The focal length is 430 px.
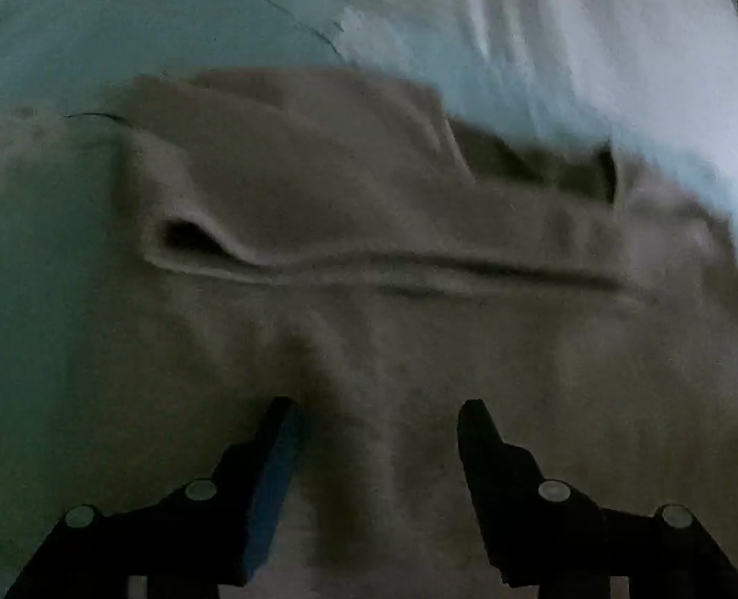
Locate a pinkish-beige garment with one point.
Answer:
(389, 222)

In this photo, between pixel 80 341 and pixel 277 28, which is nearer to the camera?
pixel 80 341

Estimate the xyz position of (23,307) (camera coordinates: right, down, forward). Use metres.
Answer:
(-0.122, 0.003, 0.116)

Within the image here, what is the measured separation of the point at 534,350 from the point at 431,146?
118mm

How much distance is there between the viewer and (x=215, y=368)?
0.420 ft

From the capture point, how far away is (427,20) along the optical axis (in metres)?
0.28

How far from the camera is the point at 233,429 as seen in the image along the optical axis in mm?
120

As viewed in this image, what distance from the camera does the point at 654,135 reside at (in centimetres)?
38.8

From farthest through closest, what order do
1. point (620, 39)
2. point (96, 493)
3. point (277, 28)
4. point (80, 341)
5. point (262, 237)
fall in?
1. point (620, 39)
2. point (277, 28)
3. point (262, 237)
4. point (80, 341)
5. point (96, 493)

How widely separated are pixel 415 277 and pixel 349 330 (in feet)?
0.12

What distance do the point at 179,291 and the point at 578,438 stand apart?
15.9cm

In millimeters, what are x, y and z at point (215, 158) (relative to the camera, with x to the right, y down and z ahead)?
(-64, -58, 163)

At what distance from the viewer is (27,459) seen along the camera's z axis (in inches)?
3.76

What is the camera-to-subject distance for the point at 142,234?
0.463 feet

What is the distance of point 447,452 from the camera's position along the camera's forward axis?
0.439 ft

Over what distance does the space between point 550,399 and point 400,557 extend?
8.5 cm

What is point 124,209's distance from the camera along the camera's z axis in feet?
0.47

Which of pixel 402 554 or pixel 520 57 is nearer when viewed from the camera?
pixel 402 554
